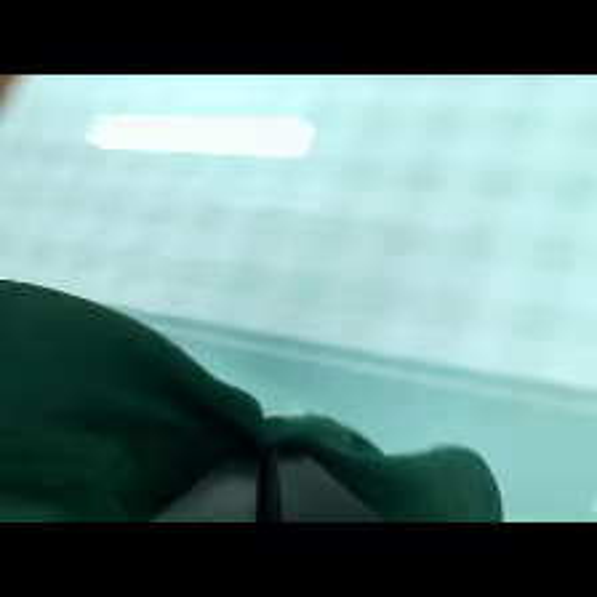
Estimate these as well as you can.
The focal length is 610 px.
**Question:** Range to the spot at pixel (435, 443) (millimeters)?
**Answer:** 562

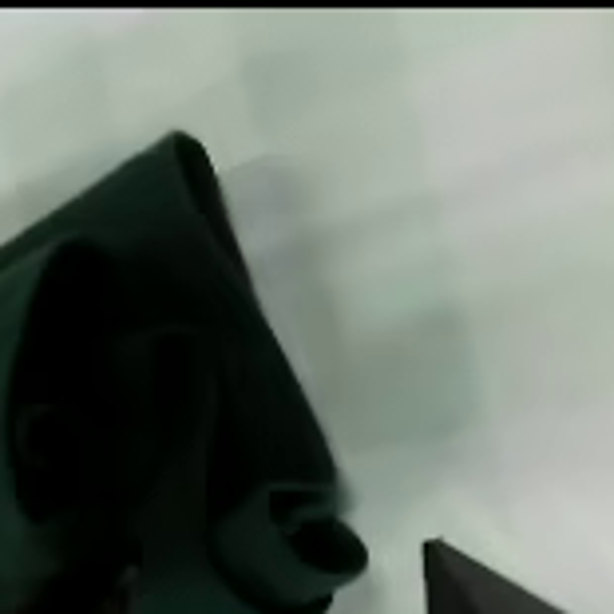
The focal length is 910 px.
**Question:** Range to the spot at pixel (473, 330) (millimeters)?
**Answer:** 197

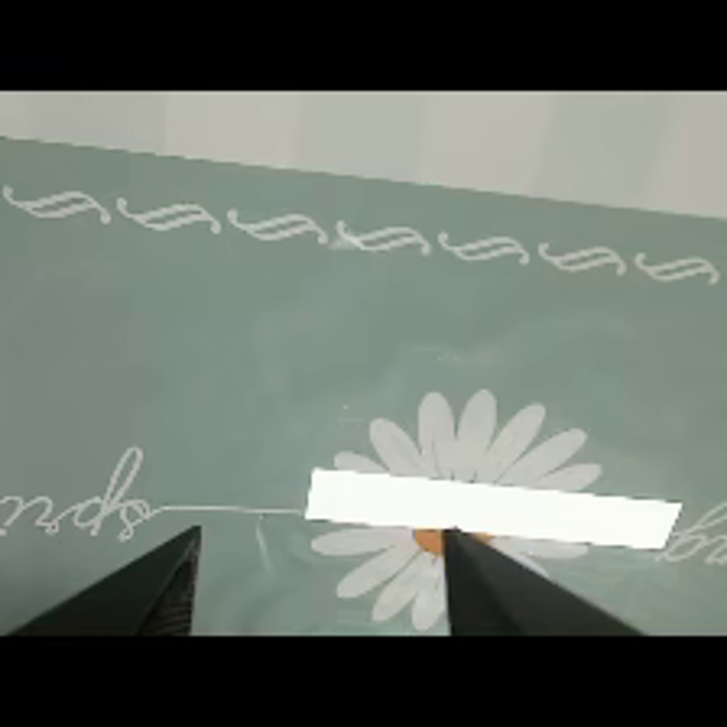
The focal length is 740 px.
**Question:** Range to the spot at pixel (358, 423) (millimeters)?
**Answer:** 287

